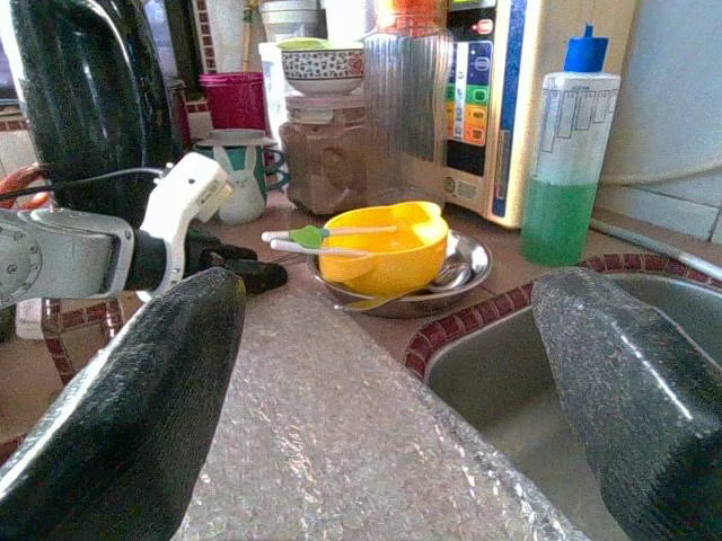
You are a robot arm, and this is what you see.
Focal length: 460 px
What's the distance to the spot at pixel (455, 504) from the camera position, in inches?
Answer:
7.6 inches
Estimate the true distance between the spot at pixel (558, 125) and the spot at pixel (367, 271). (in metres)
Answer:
0.207 metres
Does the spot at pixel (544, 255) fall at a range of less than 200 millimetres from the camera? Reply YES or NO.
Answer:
NO
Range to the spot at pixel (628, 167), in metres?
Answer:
0.519 metres
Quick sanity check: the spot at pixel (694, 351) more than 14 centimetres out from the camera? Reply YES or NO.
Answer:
NO
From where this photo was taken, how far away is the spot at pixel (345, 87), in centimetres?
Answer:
50.7 centimetres
